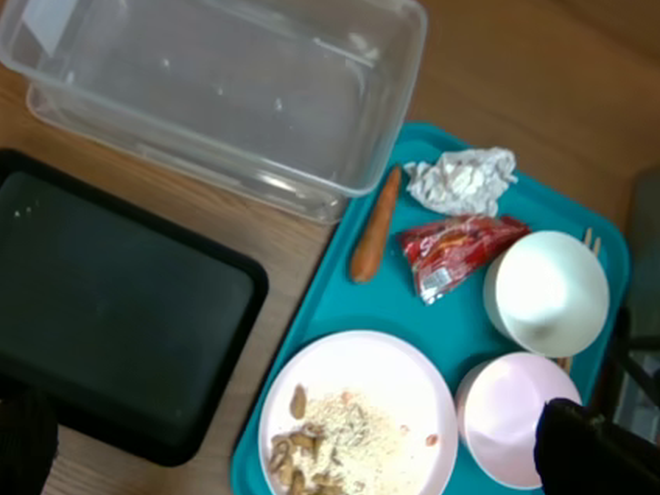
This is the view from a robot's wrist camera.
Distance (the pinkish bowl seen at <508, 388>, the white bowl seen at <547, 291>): 0.101 meters
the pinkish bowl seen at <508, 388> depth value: 0.488 meters
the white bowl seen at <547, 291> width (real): 0.116 meters
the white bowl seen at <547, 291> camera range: 0.492 meters
